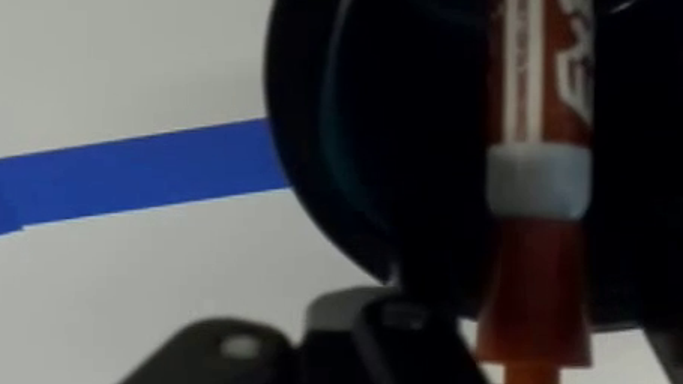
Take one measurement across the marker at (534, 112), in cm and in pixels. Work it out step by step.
True size ≈ 1.6 cm
Opposite edges: (490, 112), (592, 112)
Apparent size = 592 - 490 = 102 px
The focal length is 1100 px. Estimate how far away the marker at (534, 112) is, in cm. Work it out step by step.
Distance from the camera = focal length * true size / apparent size = 1100 * 1.6 / 102 = 17.3 cm
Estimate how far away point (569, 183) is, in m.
0.175
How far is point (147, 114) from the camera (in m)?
0.279
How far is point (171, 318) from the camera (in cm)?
32.6
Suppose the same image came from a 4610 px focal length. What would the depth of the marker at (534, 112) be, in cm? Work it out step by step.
Distance from the camera = focal length * true size / apparent size = 4610 * 1.6 / 102 = 72.3 cm
